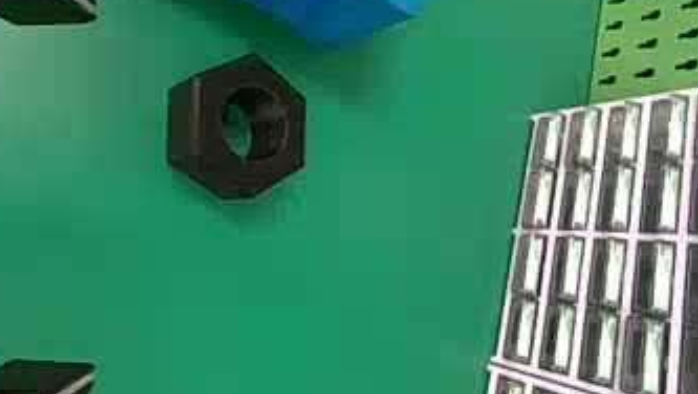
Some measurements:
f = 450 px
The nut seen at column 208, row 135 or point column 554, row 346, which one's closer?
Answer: the nut seen at column 208, row 135
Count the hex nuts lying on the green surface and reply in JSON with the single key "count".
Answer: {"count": 1}
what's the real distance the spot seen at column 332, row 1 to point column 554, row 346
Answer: approximately 43.3 cm
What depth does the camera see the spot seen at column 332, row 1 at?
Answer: approximately 32.0 cm
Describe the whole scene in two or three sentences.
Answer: A dark hex nut sits on a smooth green surface, with part of a bright blue object at the top edge. On the right is a light-framed rack divided into many small compartments, with a green perforated panel above it. Dark gripper fingertips poke in from the left edge.
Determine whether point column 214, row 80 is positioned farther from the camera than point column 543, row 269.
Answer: no
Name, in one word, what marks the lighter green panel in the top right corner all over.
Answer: Holes
